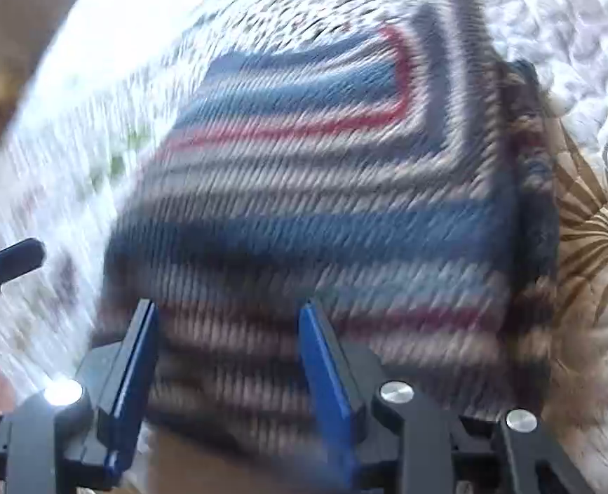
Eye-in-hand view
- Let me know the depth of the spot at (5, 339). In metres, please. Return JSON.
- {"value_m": 0.448}
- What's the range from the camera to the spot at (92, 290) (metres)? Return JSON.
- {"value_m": 0.375}
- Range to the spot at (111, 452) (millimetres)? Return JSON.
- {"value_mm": 67}
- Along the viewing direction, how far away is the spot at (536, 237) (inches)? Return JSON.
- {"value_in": 6.6}
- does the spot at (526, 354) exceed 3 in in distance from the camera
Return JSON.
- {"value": true}
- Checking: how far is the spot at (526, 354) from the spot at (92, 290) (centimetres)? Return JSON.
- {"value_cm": 36.4}
